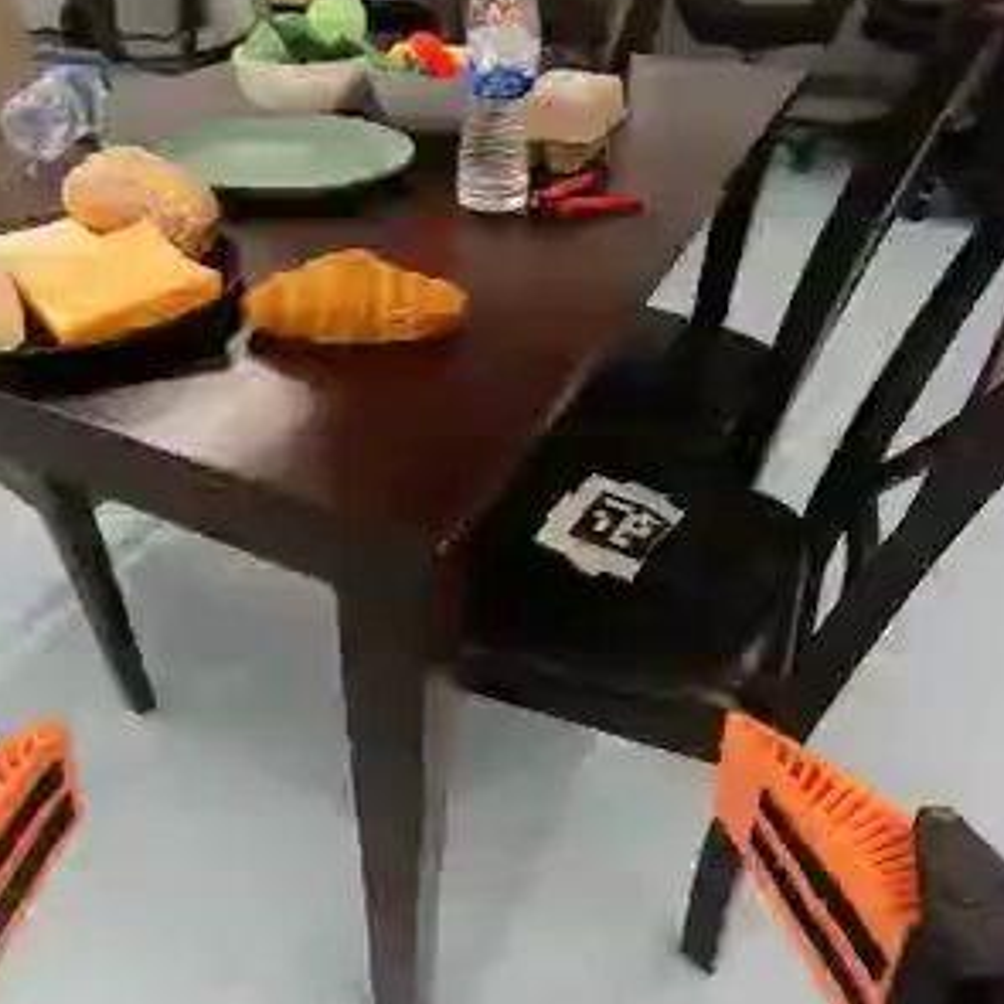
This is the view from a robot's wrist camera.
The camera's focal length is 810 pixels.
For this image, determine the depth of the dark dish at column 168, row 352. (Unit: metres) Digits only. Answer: 0.515
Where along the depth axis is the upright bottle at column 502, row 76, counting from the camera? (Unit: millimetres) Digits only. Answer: 638
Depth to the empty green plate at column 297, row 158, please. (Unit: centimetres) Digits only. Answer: 83.3
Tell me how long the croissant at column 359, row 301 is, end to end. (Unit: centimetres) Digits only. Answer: 14.2
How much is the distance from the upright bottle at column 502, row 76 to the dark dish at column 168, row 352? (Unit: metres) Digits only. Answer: 0.360
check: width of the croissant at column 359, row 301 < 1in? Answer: No
